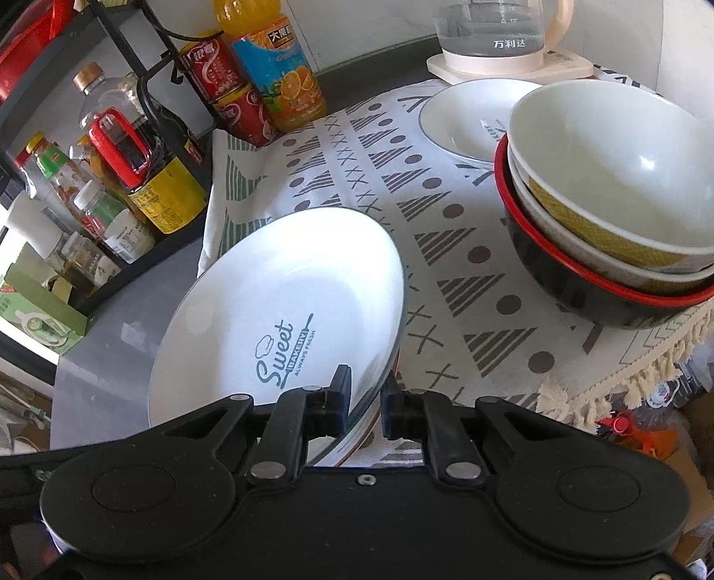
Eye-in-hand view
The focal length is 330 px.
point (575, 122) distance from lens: 18 cm
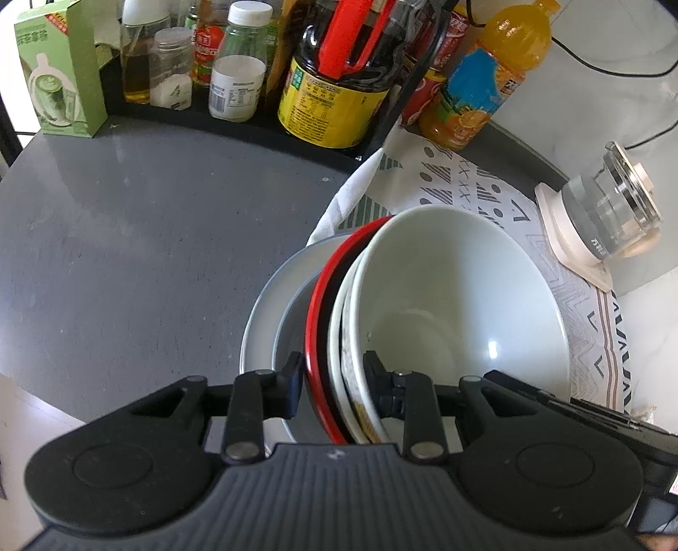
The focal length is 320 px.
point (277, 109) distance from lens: 32 cm
